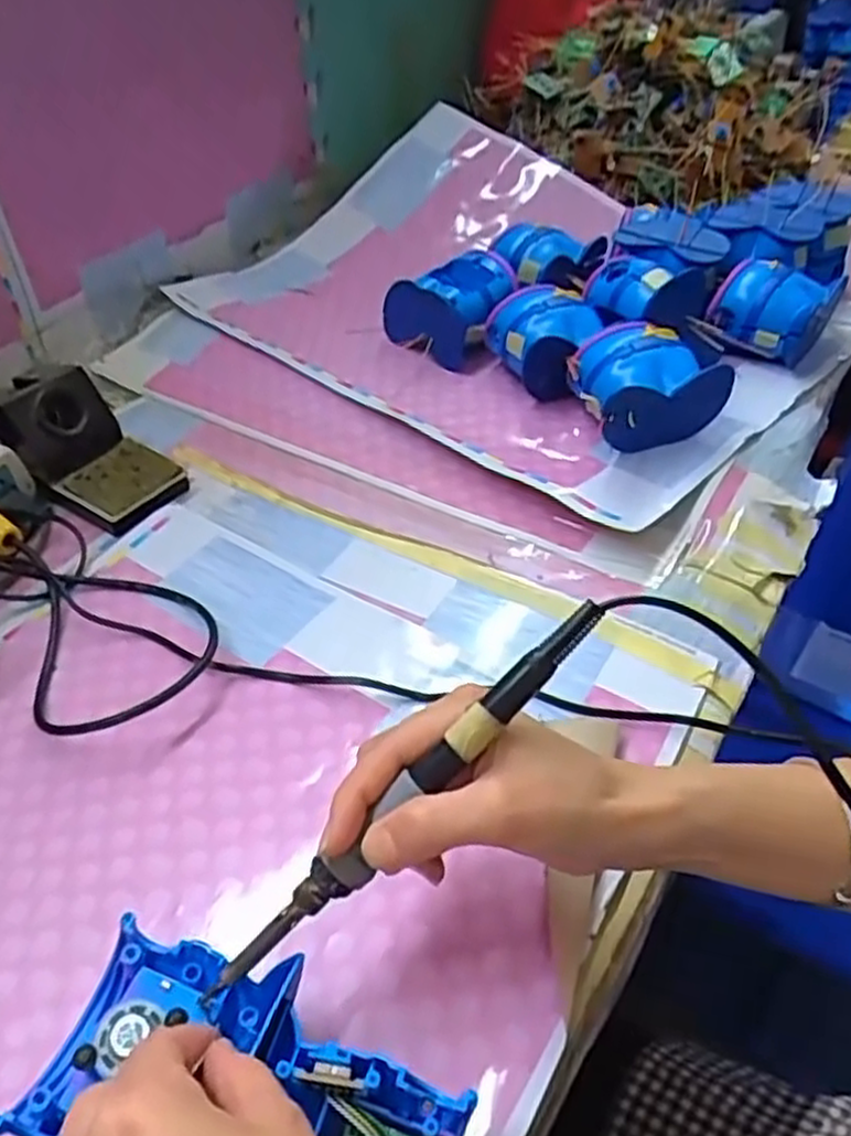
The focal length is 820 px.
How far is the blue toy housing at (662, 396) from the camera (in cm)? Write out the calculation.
Edge pixels: (568, 381), (734, 381)
Actual size across the line of sight ≈ 12.0 cm
Apparent size = 734 - 568 = 166 px
Distance from the camera = focal length × actual size / apparent size = 820 × 12.0 / 166 = 59.3 cm
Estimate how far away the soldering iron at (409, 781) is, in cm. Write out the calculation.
Edge pixels: (206, 1005), (604, 609)
Actual size across the line of sight ≈ 21.3 cm
Apparent size = √((604 - 206)² + (1005 - 609)²) = 561 px
Distance from the camera = focal length × actual size / apparent size = 820 × 21.3 / 561 = 31.1 cm
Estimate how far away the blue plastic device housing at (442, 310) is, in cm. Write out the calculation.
Edge pixels: (478, 249), (412, 348)
Actual size across the line of sight ≈ 10.2 cm
Apparent size = √((478 - 412)² + (348 - 249)²) = 119 px
Distance from the camera = focal length × actual size / apparent size = 820 × 10.2 / 119 = 70.3 cm
